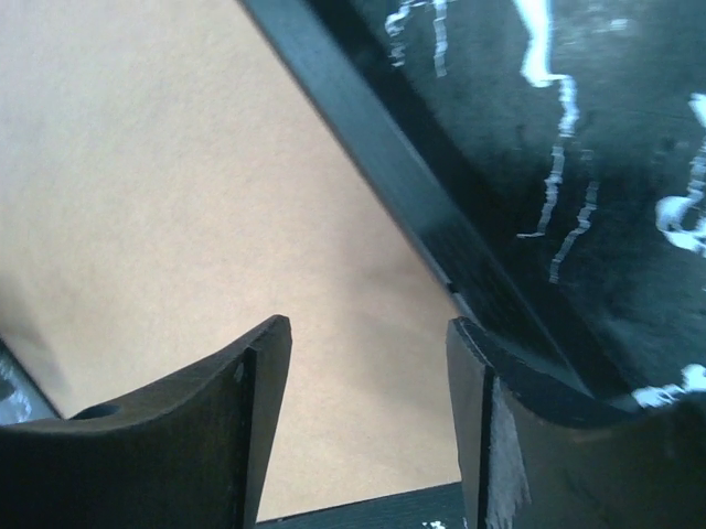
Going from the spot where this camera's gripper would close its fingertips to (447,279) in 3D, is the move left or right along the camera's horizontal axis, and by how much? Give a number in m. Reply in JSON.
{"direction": "right", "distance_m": 0.028}

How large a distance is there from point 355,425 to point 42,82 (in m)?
0.227

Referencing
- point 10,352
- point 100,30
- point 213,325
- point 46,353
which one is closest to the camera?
point 100,30

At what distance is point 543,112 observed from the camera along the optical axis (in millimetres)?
142

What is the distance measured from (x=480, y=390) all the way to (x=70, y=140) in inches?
9.73

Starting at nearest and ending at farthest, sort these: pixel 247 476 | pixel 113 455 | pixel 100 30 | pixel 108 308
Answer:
pixel 113 455, pixel 247 476, pixel 100 30, pixel 108 308

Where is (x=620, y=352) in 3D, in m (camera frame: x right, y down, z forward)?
(0.092, 0.030, 0.157)

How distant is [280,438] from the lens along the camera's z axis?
0.836 feet

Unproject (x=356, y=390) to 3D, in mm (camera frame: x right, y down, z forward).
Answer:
(2, 55, 208)

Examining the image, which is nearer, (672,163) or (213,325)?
(672,163)

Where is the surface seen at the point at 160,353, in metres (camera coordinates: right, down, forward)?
(-0.112, 0.052, 0.288)

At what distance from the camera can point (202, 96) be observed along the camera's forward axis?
191mm

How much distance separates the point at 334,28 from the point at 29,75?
0.179m

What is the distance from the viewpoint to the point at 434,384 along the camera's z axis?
0.183 metres

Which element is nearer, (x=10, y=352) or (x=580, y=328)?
(x=580, y=328)

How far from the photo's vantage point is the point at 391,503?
22.2 centimetres

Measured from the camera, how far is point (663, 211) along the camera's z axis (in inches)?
5.26

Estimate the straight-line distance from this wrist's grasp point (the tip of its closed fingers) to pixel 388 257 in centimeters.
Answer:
3.2

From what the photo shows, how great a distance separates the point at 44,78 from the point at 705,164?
282 millimetres

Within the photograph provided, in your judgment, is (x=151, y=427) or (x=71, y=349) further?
(x=71, y=349)

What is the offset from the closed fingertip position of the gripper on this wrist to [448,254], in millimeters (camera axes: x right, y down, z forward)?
(29, -23, 12)

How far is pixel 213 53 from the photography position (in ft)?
0.591

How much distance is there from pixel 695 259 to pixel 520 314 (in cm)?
5.5

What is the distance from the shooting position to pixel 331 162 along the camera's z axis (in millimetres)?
169

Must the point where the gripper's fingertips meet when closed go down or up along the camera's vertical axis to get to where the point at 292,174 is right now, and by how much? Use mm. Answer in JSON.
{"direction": "up", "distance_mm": 53}

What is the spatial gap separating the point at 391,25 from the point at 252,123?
6.2 cm

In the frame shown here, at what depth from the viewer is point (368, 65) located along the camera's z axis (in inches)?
6.48
